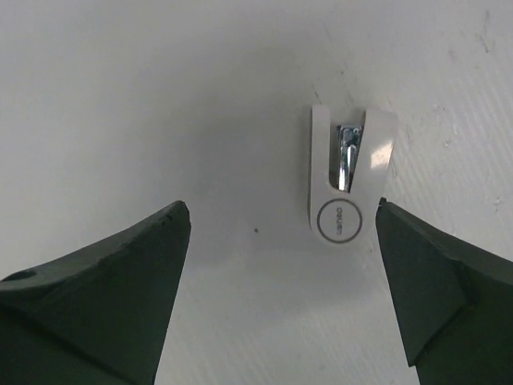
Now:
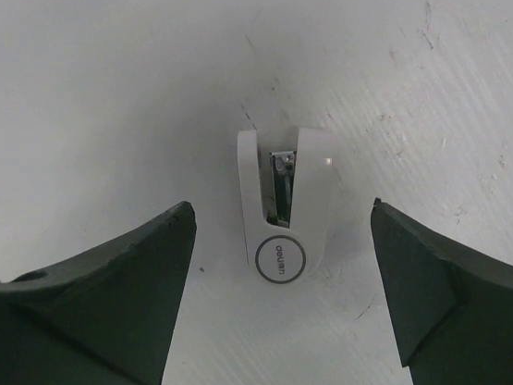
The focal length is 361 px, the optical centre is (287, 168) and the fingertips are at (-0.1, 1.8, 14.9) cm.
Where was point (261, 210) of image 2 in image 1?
[327, 174]
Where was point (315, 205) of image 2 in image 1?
[375, 176]
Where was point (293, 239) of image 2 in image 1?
[352, 203]
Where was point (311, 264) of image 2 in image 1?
[366, 227]
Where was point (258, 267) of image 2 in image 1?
[318, 226]
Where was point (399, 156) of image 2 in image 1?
[448, 145]
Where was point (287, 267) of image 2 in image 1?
[344, 228]
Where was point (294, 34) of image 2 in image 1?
[366, 27]
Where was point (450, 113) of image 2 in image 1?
[498, 111]
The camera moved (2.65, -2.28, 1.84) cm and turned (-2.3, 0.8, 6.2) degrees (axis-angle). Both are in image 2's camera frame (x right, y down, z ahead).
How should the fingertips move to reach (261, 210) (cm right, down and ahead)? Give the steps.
Same point in image 1: (327, 174)
Lens distortion: small
Corrected for the turn = (327, 174) rotated by (2.3, -0.8, -6.2) degrees = (322, 155)
Disparity in x = 322 − 261 = 61 px
Pixels from centre = 322 − 287 = 35 px
Depth = (focal length × move right − pixels from centre × move ahead) / disparity = (361 × 2.65 − 35 × 1.84) / 61 = (956.65 − 64.4) / 61 = 892.25 / 61 = 14.6 cm
Right of the camera = (x − centre x) × depth / focal length = (261 − 287) × 14.6 / 361 = -1.1 cm
Down from the camera = (y − centre y) × depth / focal length = (210 − 168) × 14.6 / 361 = 1.7 cm
From the fingertips = (right, down, depth) − fingertips = (-1.1, 1.7, 14.6) − (-0.1, 1.8, 14.9) = (-1.0, -0.1, -0.3) cm
Between the fingers? yes
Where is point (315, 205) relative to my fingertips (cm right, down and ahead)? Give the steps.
Same point in image 1: (375, 176)
Lens distortion: small
Corrected for the turn = (375, 176) rotated by (2.3, -0.8, -6.2) degrees = (369, 152)
Disparity in x = 369 − 315 = 54 px
Pixels from centre = 369 − 287 = 82 px
Depth = (focal length × move right − pixels from centre × move ahead) / disparity = (361 × 2.65 − 82 × 1.84) / 54 = (956.65 − 150.88) / 54 = 805.77 / 54 = 14.9 cm
Right of the camera = (x − centre x) × depth / focal length = (315 − 287) × 14.9 / 361 = 1.2 cm
Down from the camera = (y − centre y) × depth / focal length = (205 − 168) × 14.9 / 361 = 1.5 cm
From the fingertips = (right, down, depth) − fingertips = (1.2, 1.5, 14.9) − (-0.1, 1.8, 14.9) = (1.3, -0.3, 0.0) cm
Between the fingers? yes
